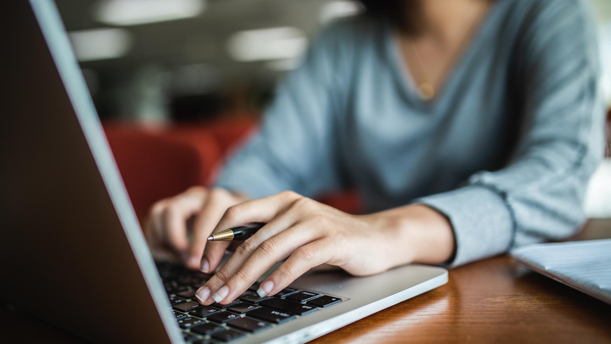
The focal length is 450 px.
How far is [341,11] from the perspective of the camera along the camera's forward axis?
7137 mm

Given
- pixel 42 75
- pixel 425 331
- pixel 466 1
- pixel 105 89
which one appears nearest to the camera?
pixel 42 75

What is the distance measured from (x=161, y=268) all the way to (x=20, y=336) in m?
0.19

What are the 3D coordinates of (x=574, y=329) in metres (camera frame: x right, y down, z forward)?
(0.17, 0.10, 0.29)

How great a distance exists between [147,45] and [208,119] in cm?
292

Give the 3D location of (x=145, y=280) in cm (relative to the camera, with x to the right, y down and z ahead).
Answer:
(-8, 5, 23)

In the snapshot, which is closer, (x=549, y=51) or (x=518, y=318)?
(x=518, y=318)

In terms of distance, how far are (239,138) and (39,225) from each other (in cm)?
190

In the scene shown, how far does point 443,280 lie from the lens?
39 cm

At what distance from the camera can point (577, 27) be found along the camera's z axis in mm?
654

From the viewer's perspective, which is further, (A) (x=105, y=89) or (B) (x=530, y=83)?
(A) (x=105, y=89)

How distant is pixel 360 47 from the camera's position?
3.15 feet

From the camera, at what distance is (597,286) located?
0.32 m

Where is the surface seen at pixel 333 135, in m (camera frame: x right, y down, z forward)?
(0.06, -0.08, 1.02)

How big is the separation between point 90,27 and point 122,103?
16.2ft

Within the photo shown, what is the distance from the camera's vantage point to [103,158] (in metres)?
0.21

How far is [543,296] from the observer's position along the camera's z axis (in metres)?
0.36

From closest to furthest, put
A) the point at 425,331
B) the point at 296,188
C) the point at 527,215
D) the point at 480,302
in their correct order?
the point at 425,331, the point at 480,302, the point at 527,215, the point at 296,188

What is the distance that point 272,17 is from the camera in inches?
292

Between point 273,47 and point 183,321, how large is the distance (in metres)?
9.61

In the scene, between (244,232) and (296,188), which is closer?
(244,232)

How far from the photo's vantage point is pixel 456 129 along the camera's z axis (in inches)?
31.0

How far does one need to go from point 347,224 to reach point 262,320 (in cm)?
13
